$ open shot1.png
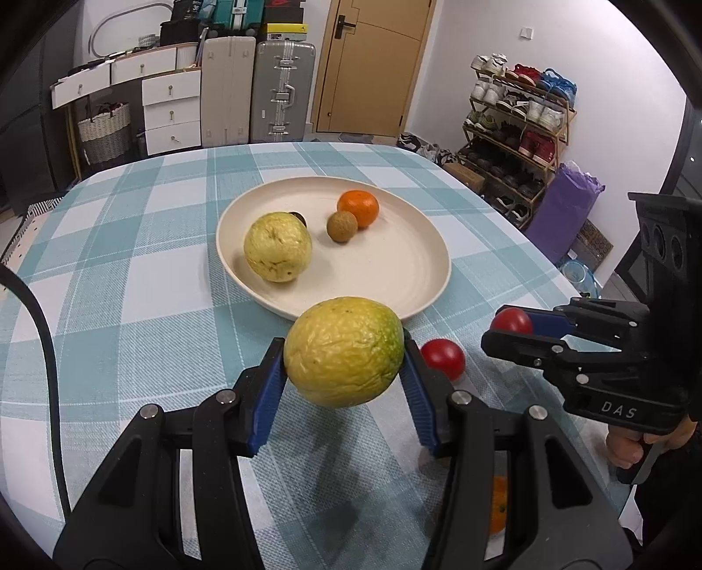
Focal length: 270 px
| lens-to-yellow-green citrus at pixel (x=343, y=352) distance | 87 millimetres |
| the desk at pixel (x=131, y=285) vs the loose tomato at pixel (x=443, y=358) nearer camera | the loose tomato |
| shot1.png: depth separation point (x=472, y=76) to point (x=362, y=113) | 625 millimetres |
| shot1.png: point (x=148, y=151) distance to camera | 1323 millimetres |
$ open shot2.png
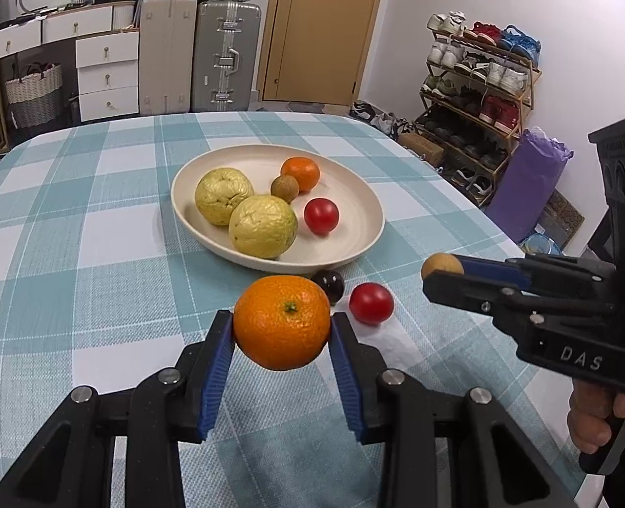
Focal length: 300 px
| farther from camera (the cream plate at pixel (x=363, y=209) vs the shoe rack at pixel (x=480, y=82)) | the shoe rack |
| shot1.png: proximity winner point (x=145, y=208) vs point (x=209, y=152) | point (x=145, y=208) |
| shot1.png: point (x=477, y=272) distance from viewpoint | 282 millimetres |
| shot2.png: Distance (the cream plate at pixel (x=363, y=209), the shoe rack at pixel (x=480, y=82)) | 1648 millimetres |
